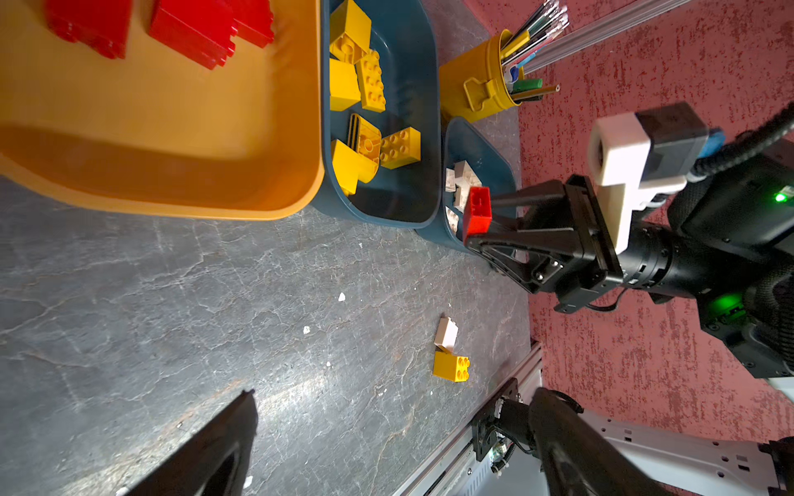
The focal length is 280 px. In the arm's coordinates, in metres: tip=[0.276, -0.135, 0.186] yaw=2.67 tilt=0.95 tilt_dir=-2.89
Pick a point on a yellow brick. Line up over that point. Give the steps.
Yellow brick: at (401, 147)
Where the gripper would land: (222, 334)
Offset right in the image ≈ 0.160 m
Offset up in the image ≈ 0.179 m
Image right, in the arm's axes = (cos(yaw), sin(yaw)) = (cos(2.67), sin(2.67)) = (-0.891, 0.454)
Image up, in the arm's axes = (-sin(yaw), cos(yaw)) = (-0.454, -0.891)
Move = offset right * image right + offset up * image up = 0.160 * (-0.891, 0.454) + 0.179 * (-0.454, -0.891) = (-0.224, -0.087) m
Target = tip + move = (0.276, -0.135) + (-0.224, -0.087) = (0.052, -0.222) m
Distance to move = sqrt((-0.224)^2 + (-0.087)^2) = 0.240 m
Lined up already (within 0.02 m)? 0.240 >= 0.02, so no
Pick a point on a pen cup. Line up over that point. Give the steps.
Pen cup: at (475, 95)
Where the gripper would land: (222, 334)
Offset right in the image ≈ 0.274 m
Offset up in the image ≈ 0.275 m
Image right, in the arm's axes = (cos(yaw), sin(yaw)) = (cos(2.67), sin(2.67)) = (-0.891, 0.454)
Image up, in the arm's axes = (-sin(yaw), cos(yaw)) = (-0.454, -0.891)
Move = offset right * image right + offset up * image up = 0.274 * (-0.891, 0.454) + 0.275 * (-0.454, -0.891) = (-0.369, -0.121) m
Target = tip + move = (0.276, -0.135) + (-0.369, -0.121) = (-0.093, -0.256) m
Distance to move = sqrt((-0.369)^2 + (-0.121)^2) = 0.388 m
Lined up already (within 0.02 m)? 0.388 >= 0.02, so no
